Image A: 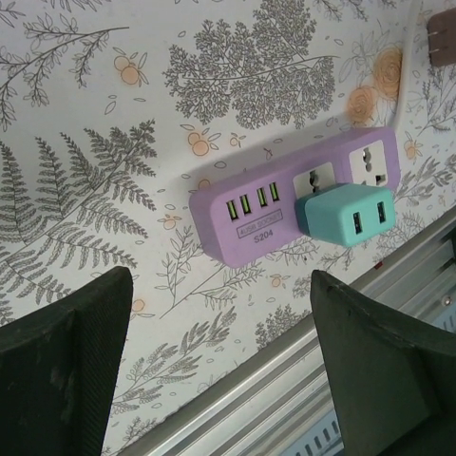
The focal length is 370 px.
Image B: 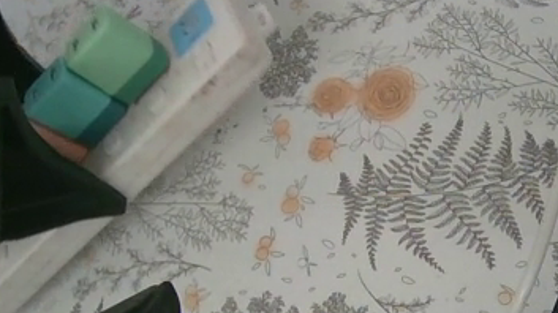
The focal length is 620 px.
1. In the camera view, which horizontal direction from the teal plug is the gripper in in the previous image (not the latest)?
left
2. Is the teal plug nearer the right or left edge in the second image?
left
